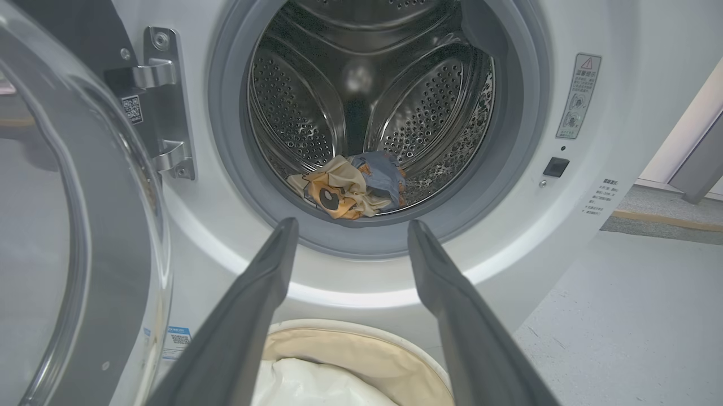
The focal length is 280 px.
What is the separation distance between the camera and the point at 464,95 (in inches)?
24.49

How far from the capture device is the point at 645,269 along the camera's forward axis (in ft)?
3.249

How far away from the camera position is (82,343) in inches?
7.75

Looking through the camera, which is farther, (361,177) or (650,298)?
(650,298)

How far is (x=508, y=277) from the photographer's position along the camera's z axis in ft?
1.270

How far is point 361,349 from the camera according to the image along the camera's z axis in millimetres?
423

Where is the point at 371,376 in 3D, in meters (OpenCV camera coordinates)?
(0.020, 0.294, 0.449)

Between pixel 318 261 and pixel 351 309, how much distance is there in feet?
0.298

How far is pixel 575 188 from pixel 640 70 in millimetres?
133

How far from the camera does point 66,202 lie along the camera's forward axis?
16.8 centimetres

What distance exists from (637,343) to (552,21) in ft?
3.110

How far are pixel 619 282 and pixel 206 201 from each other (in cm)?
125.7

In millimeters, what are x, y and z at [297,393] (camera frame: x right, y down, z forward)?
(-91, 293, 408)

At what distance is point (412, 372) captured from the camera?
41.1 centimetres

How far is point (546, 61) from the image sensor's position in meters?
0.248

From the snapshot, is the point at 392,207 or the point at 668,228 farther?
the point at 668,228

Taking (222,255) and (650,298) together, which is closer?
(222,255)
